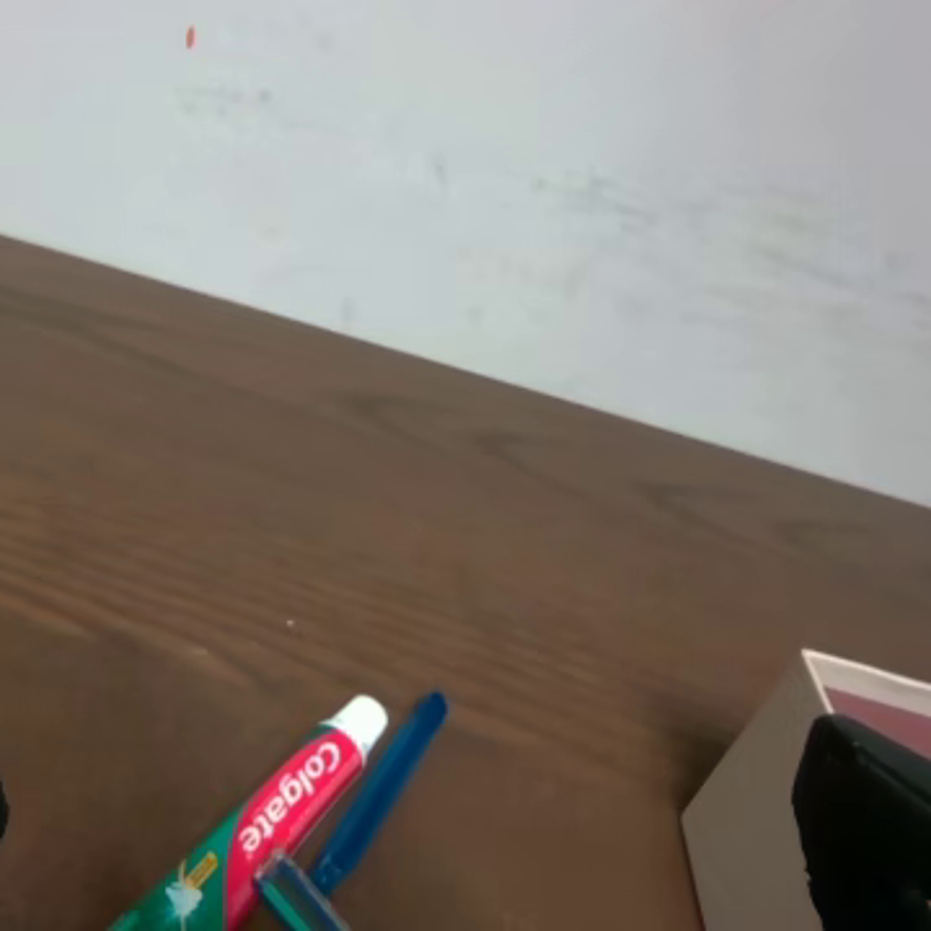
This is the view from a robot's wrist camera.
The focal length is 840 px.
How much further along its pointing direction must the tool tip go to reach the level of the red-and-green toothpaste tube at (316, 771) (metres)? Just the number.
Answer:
0.131
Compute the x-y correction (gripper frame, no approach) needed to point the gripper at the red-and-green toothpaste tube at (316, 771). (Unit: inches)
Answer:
0.8 left; 5.4 down
